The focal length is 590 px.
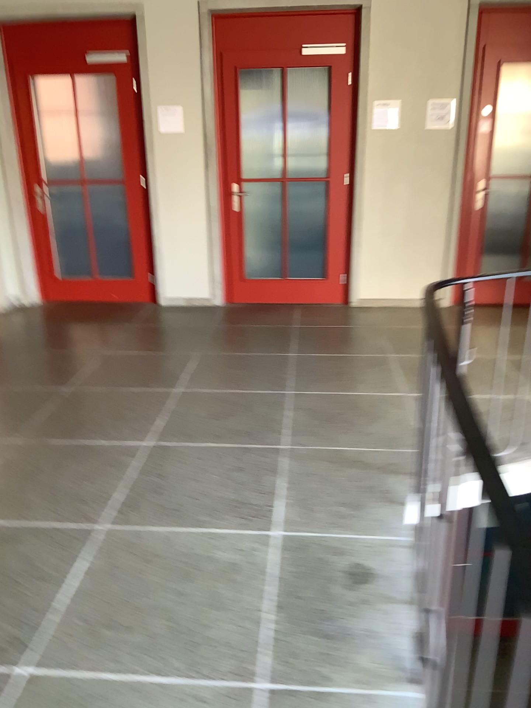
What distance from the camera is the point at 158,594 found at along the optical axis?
1973 mm

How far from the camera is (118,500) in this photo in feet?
8.18

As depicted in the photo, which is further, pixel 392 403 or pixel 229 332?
pixel 229 332

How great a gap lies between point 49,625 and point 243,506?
86 centimetres

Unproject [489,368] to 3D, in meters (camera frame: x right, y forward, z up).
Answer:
(1.45, 3.85, -0.10)

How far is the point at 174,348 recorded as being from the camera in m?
4.32

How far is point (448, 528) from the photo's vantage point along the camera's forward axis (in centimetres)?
144

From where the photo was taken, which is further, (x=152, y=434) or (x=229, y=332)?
(x=229, y=332)

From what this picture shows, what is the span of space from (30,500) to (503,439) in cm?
222

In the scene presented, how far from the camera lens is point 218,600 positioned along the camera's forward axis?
1946mm

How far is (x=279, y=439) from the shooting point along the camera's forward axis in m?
2.98

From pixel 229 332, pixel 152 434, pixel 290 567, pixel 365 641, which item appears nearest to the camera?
pixel 365 641

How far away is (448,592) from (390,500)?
3.78 feet

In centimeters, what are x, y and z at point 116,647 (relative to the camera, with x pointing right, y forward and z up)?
(-45, 177, -88)

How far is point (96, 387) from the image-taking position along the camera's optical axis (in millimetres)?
3686

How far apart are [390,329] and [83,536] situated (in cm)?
305

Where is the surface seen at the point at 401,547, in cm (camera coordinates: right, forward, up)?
(49, 217, -72)

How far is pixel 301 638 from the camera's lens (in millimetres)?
1788

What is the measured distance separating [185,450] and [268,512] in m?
0.65

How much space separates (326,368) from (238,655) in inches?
92.3

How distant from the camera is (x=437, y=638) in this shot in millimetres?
1469

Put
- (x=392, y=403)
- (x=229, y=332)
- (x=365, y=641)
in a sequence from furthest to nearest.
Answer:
(x=229, y=332)
(x=392, y=403)
(x=365, y=641)
